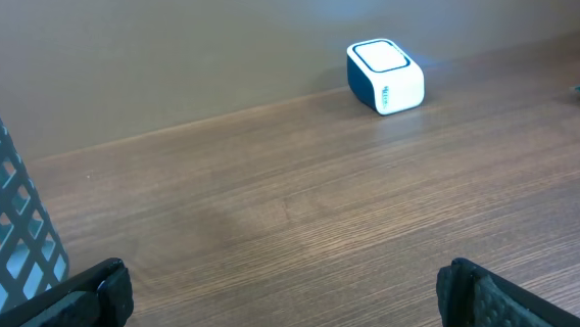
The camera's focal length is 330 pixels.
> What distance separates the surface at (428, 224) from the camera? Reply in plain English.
From the viewpoint of this photo, the surface at (428, 224) is 32.4 cm away.
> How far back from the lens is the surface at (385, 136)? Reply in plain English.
The z-distance from the camera to the surface at (385, 136) is 47.2 cm.
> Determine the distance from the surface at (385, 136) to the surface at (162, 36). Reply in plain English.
A string stretched from the surface at (385, 136) to the surface at (162, 36) would measure 37.9 cm.
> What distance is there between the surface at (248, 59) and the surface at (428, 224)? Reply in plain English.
In the real scene, the surface at (248, 59) and the surface at (428, 224) are separated by 40.5 cm, point to point.
